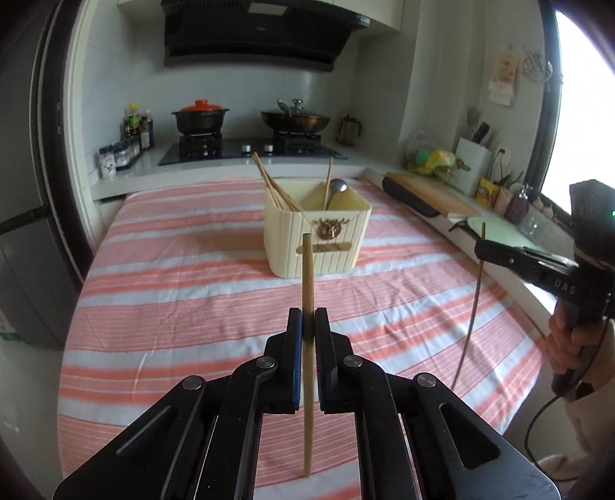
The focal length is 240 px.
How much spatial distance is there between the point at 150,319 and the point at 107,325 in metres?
0.076

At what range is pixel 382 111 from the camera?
3.269ft

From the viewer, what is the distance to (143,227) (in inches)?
17.79

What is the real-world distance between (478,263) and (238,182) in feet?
2.425

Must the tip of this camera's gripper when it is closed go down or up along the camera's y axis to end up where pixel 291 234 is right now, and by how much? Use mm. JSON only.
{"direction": "up", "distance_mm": 64}

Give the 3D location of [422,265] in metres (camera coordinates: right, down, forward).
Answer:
(0.252, 0.024, 0.470)

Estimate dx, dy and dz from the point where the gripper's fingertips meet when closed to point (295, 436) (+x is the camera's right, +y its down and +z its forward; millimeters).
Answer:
(-10, 155, 64)

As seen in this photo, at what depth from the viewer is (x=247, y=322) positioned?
31.1 cm

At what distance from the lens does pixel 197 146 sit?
80.6cm

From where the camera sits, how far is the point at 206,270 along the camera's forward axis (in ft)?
1.235

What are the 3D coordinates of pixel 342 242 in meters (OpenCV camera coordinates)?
(0.060, -0.020, 0.382)

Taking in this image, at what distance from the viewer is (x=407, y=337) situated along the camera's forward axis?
319 millimetres

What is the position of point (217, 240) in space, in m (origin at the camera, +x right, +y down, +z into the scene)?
(-0.175, -0.028, 0.449)

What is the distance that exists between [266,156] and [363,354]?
0.745 metres

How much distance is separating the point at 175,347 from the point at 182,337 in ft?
0.059

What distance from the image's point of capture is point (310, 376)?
0.375ft

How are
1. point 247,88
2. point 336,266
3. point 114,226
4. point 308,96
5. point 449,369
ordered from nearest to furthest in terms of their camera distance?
point 449,369 < point 336,266 < point 114,226 < point 247,88 < point 308,96

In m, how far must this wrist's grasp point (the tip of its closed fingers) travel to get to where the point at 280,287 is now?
0.248

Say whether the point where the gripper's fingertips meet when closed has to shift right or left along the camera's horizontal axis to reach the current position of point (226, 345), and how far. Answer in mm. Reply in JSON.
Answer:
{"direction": "left", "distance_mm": 101}

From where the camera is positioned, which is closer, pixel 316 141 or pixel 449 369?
pixel 449 369

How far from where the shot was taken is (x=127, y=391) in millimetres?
187

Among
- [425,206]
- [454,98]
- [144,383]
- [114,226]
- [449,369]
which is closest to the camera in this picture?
[144,383]

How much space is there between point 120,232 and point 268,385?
0.554 metres

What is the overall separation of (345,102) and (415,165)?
640 mm

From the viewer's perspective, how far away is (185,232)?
459mm

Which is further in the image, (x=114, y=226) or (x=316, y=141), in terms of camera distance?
(x=316, y=141)

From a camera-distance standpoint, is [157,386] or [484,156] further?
[484,156]
